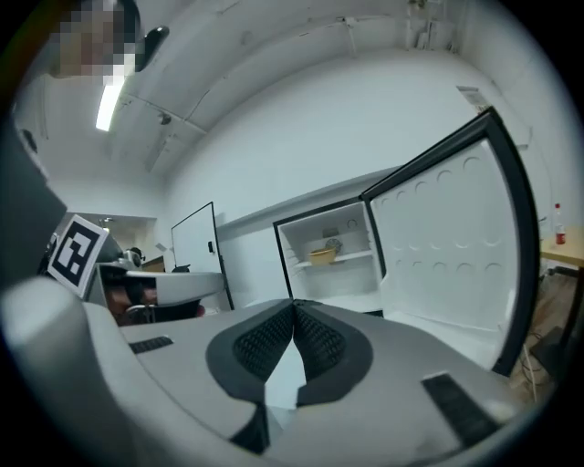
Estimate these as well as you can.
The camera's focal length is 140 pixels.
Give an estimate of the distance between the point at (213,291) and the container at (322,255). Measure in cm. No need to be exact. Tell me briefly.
Taking depth into account, the point at (213,291) and the container at (322,255) are 46 cm apart.
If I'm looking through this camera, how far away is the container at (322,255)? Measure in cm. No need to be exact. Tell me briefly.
Along the camera's viewing axis, the container at (322,255) is 54 cm out.
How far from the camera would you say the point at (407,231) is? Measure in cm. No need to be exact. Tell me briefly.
The point at (407,231) appears at a camera distance of 29 cm.
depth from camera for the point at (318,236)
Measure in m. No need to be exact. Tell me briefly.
The camera sees the point at (318,236) at a depth of 0.74 m.
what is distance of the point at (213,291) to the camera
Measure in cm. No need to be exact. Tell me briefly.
The distance between the lens and the point at (213,291) is 12 cm.
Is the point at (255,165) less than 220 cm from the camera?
yep
